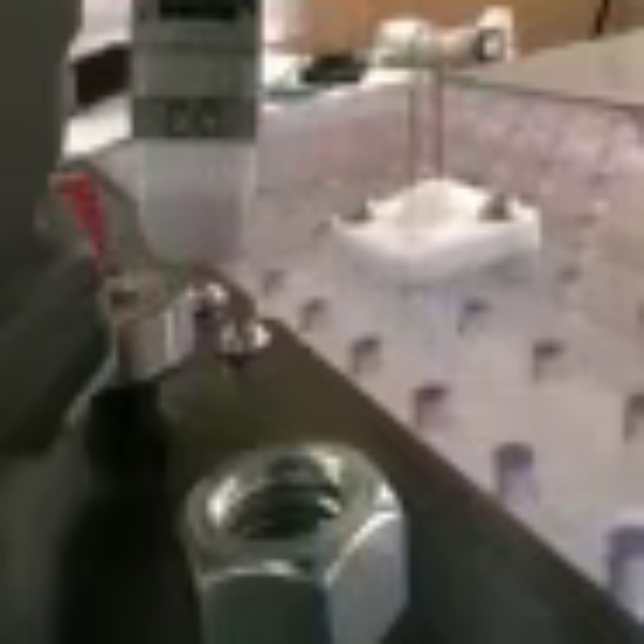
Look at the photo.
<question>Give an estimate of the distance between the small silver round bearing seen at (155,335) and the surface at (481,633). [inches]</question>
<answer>2.4 inches</answer>
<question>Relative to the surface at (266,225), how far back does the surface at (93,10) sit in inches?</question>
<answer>31.5 inches</answer>
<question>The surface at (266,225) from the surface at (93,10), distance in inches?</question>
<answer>34.4 inches</answer>
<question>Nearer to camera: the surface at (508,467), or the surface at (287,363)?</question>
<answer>the surface at (508,467)</answer>
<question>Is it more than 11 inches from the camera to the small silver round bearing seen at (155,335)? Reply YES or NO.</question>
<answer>NO</answer>
